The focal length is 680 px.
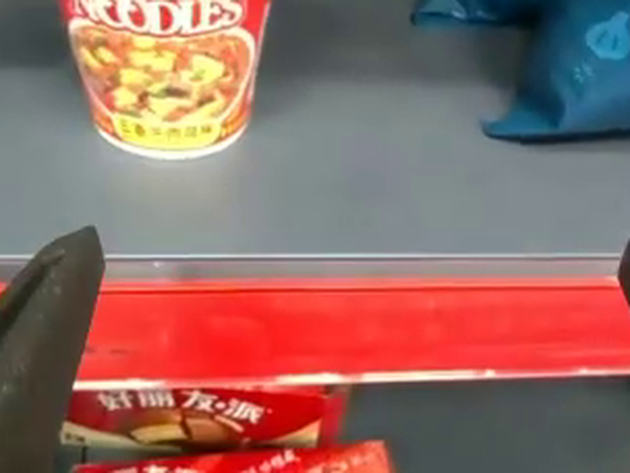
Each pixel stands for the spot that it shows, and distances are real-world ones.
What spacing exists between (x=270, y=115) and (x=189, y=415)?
0.330 m

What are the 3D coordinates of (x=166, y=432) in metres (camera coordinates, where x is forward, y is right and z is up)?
(0.565, -0.126, -0.166)

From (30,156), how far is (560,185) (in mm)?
219

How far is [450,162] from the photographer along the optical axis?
0.966 ft

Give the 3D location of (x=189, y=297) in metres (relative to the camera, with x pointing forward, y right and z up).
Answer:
(0.234, -0.043, -0.021)

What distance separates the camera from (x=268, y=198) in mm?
265

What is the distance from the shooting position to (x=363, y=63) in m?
0.349

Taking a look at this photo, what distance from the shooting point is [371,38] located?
36.9cm

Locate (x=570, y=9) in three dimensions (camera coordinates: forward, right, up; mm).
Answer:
(297, 111, 98)

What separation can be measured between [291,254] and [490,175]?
10.1cm

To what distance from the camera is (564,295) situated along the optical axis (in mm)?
250

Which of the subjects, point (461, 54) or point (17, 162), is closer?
point (17, 162)

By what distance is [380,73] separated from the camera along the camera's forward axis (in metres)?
0.344

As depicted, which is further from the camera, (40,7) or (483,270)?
(40,7)

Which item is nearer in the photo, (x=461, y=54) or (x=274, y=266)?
(x=274, y=266)

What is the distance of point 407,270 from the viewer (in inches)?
9.81

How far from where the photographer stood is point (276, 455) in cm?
49.3

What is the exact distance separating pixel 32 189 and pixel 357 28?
0.202 metres

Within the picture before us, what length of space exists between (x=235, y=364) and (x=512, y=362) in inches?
4.18

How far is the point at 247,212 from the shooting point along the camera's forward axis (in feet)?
0.847

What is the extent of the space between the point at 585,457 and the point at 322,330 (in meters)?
0.529
